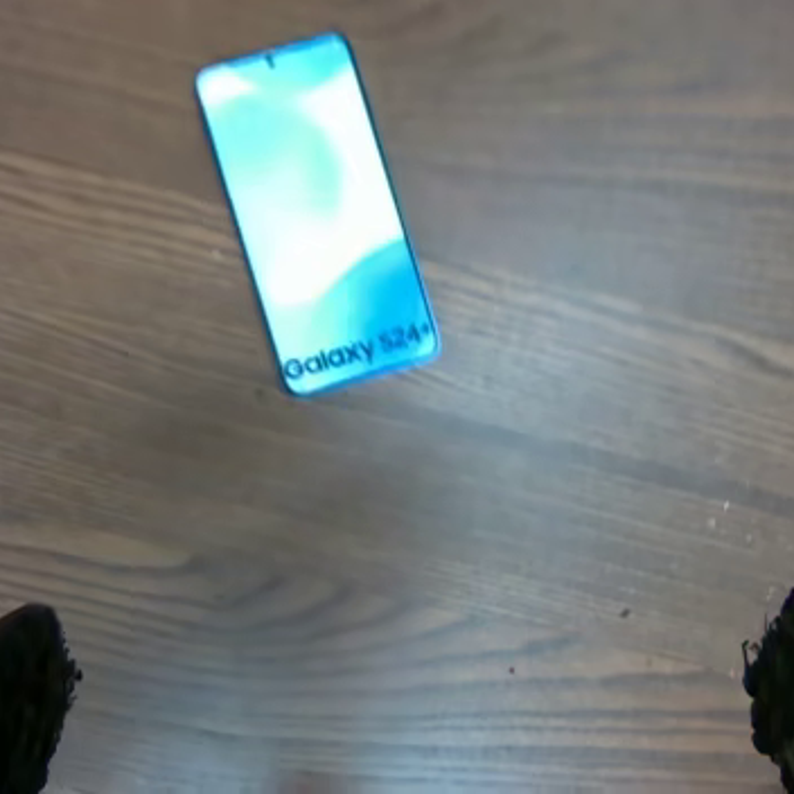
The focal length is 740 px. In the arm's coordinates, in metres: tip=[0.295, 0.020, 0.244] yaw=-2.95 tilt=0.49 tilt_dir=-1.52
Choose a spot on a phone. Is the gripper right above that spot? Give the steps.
Phone: at (350, 323)
Where the gripper would land: (383, 473)
Offset right in the picture: about -0.015 m
Offset up in the picture: about 0.069 m
Picture right, in the arm's axes = (cos(yaw), sin(yaw)) = (cos(-2.95), sin(-2.95)) = (-0.982, -0.190)
Picture up, in the arm's axes = (-sin(yaw), cos(yaw)) = (0.190, -0.982)
Move = offset right * picture right + offset up * picture up = -0.015 * (-0.982, -0.190) + 0.069 * (0.190, -0.982) = (0.028, -0.065) m
Goal = tip + move = (0.295, 0.020) + (0.028, -0.065) = (0.323, -0.045) m
Length of the move = sqrt(0.028^2 + (-0.065)^2) = 0.071 m
Lined up (within 0.02 m)? 0.071 >= 0.02, so no
